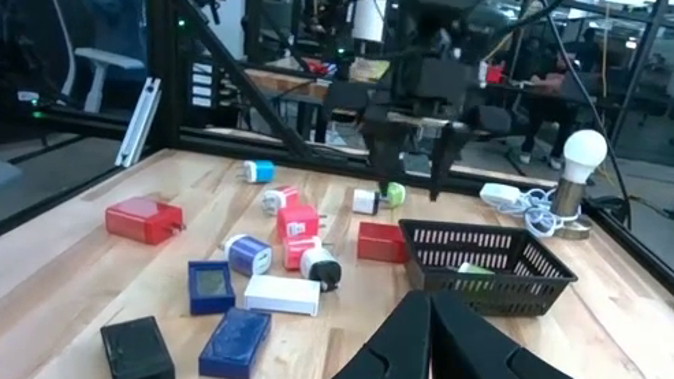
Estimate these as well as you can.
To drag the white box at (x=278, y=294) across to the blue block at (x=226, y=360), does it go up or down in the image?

down

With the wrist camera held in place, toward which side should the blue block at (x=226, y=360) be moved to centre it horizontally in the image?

right

